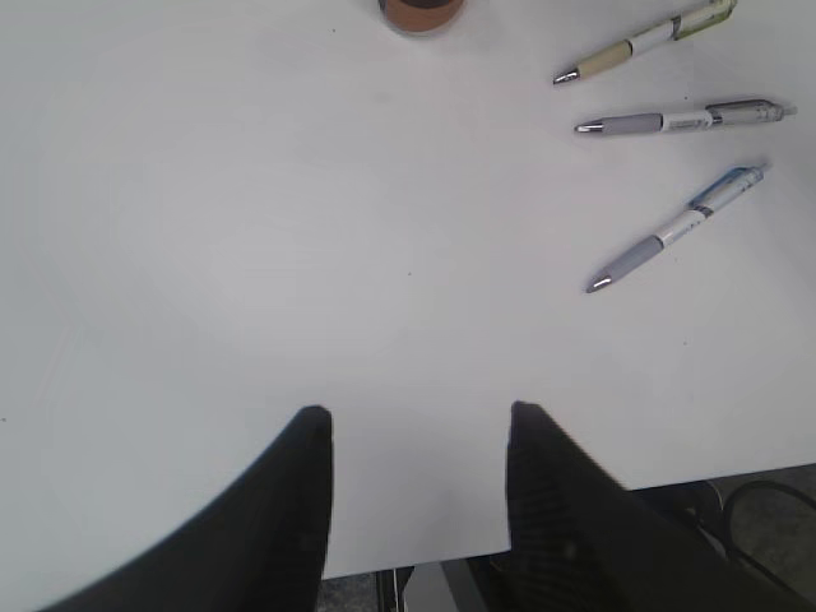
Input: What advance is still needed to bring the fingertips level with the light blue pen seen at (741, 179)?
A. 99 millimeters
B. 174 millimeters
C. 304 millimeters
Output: C.
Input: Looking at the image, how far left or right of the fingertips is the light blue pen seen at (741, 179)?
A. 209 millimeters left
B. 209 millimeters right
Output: B.
